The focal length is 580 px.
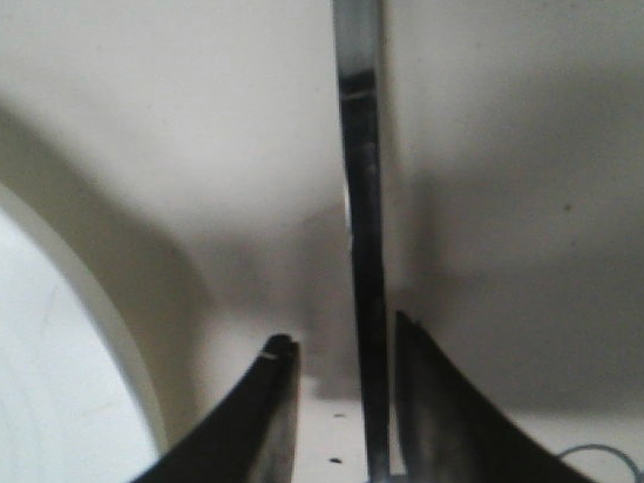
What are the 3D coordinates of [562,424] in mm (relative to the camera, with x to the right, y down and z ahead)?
(55, 42, 134)

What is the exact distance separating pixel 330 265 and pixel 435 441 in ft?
0.170

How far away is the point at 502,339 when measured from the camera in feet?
0.423

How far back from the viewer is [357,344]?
5.25 inches

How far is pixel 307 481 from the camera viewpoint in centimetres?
14.6

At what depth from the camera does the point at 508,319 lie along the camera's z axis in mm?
127

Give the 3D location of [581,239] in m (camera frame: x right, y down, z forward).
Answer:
(0.055, 0.000, 0.121)

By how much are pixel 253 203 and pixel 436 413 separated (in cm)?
6.2

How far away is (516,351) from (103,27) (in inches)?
4.42

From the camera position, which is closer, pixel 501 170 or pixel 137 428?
pixel 501 170

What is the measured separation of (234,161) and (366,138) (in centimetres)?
2.9

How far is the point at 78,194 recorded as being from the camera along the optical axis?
0.130 m

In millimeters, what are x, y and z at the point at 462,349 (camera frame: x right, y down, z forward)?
(32, 25, 131)

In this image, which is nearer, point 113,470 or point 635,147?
point 635,147

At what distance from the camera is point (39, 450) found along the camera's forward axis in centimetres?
14.9

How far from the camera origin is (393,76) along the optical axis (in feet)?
0.380

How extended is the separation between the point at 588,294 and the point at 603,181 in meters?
0.025

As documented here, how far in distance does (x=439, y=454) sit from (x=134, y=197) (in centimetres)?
8.5

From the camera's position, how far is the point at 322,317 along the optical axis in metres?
0.133

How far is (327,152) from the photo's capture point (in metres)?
0.122
